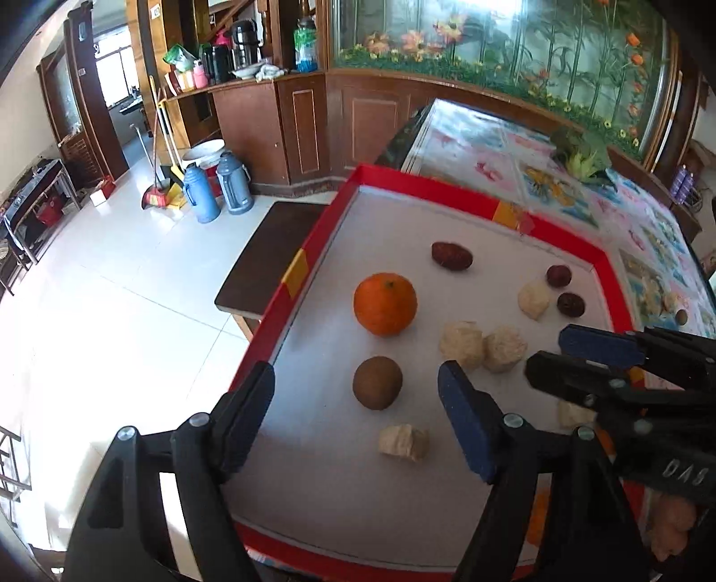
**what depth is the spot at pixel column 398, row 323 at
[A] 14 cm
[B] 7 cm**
[A] 14 cm

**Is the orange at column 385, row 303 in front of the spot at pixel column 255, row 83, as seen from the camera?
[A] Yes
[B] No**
[A] Yes

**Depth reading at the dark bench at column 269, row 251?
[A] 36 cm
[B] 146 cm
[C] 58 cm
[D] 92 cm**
[C] 58 cm

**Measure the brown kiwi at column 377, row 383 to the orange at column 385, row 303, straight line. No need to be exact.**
4 cm.

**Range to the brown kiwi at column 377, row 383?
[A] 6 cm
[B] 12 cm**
[B] 12 cm

